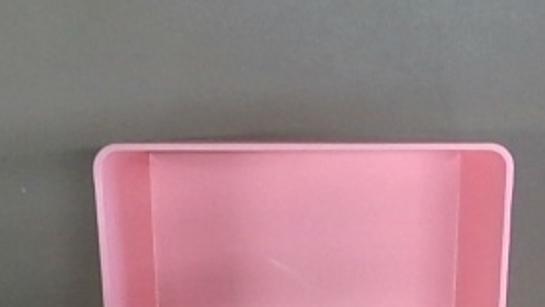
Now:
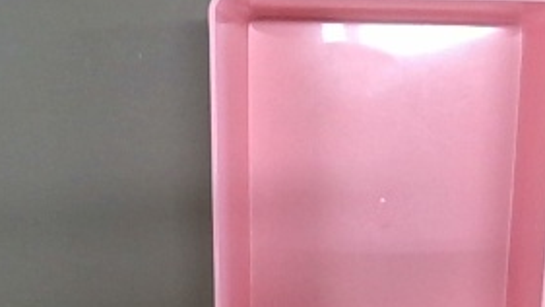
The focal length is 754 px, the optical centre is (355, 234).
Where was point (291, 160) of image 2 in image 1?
[204, 301]
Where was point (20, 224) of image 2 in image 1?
out of view
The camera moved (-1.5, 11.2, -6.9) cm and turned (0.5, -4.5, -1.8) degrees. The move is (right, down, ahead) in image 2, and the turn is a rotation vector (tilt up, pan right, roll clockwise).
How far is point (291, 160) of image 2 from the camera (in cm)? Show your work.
Match in image 1: (204, 301)
Lens distortion: small
Without the rotation = (204, 301) rotated by (-0.5, 4.5, 1.8) degrees = (263, 303)
Disparity in y = 303 - 160 = 143 px
Pixels from centre = 303 - 234 = 69 px
Depth = (focal length * move down - pixels from centre * move ahead) / disparity = (754 * 11.2 - 69 * (-6.9)) / 143 = (8444.8 - (-476.1)) / 143 = 8920.9 / 143 = 62.4 cm
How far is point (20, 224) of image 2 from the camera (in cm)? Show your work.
Match in image 1: out of view, so can't triangulate
Depth ≈ 64.1 cm
